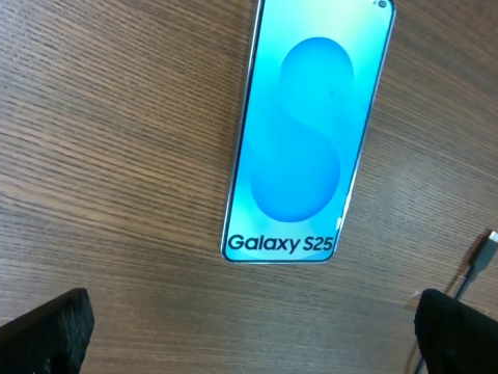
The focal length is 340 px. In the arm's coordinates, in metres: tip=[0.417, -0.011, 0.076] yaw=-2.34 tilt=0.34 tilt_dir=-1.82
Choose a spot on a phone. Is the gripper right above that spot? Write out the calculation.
Phone: at (321, 37)
Where the gripper would land: (206, 205)
Error right in the picture ~ 0.056 m
Error up in the picture ~ 0.083 m
Picture right, in the arm's axes = (cos(yaw), sin(yaw)) = (cos(-2.34), sin(-2.34)) = (-0.696, -0.718)
Picture up, in the arm's axes = (-sin(yaw), cos(yaw)) = (0.718, -0.696)
Move = error right * picture right + error up * picture up = 0.056 * (-0.696, -0.718) + 0.083 * (0.718, -0.696) = (0.021, -0.098) m
New position = tip + move = (0.417, -0.011) + (0.021, -0.098) = (0.438, -0.109) m
Length of the move = sqrt(0.021**2 + (-0.098)**2) = 0.100 m
Lined up (within 0.02 m)? 0.100 >= 0.02, so no
